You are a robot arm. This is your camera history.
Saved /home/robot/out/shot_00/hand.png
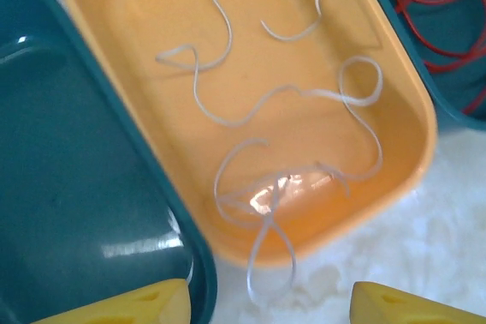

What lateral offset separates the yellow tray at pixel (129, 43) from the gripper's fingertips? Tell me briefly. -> 0.103 m left.
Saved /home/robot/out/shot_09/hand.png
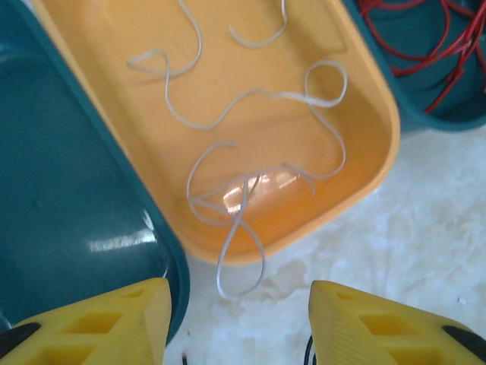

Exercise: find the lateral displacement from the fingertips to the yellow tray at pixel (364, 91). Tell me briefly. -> 0.083 m right, roughly.
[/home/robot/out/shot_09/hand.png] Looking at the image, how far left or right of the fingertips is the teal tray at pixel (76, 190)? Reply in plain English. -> 0.122 m left to line up with the teal tray at pixel (76, 190).
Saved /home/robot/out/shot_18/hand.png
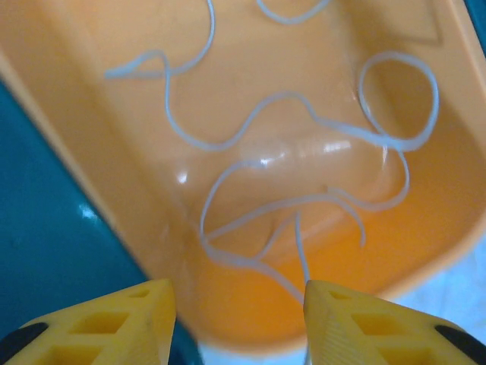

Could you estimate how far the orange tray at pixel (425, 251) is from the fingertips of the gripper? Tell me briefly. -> Approximately 0.098 m.
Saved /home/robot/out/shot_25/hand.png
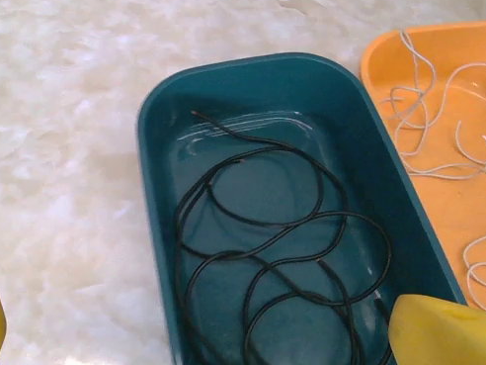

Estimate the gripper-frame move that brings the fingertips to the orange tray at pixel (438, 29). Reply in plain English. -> 0.190 m right, 0.039 m up and 0.255 m forward in the gripper frame.
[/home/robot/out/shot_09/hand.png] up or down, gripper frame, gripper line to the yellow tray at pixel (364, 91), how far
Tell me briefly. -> Around 0.041 m up, I think.
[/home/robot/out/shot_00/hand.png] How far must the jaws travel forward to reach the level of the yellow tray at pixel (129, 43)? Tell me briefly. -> Estimated 0.190 m.
